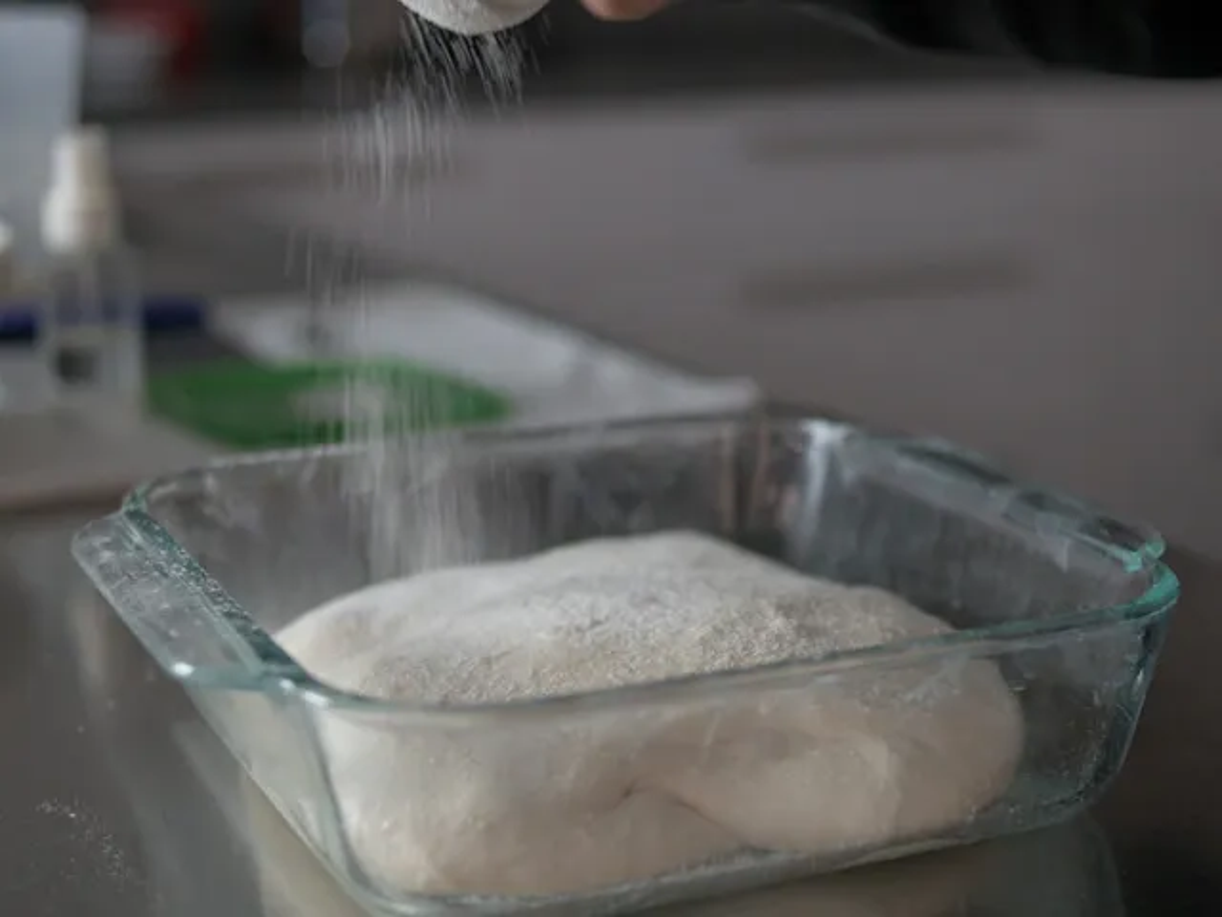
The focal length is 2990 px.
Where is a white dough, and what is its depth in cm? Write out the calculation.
Position in the image: (640, 751)
Edges: (325, 723), (1018, 723)
Size in the image = 1018 − 325 = 693 px
Actual size ≈ 16.2 cm
Depth = focal length × actual size ÷ size in the image = 2990 × 16.2 ÷ 693 = 69.9 cm
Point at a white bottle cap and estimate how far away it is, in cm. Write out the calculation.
Position in the image: (81, 195)
Edges: (77, 251), (84, 128)
Size in the image = √((84 − 77)² + (251 − 128)²) = 123 px
Actual size ≈ 5.0 cm
Depth = focal length × actual size ÷ size in the image = 2990 × 5.0 ÷ 123 = 121.5 cm
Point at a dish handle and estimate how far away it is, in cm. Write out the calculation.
Position in the image: (176, 604)
Edges: (86, 526), (264, 682)
Size in the image = √((264 − 86)² + (682 − 526)²) = 237 px
Actual size ≈ 5.6 cm
Depth = focal length × actual size ÷ size in the image = 2990 × 5.6 ÷ 237 = 70.6 cm
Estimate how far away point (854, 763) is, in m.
0.70
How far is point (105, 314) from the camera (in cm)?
127.1
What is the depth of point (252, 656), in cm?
67.7
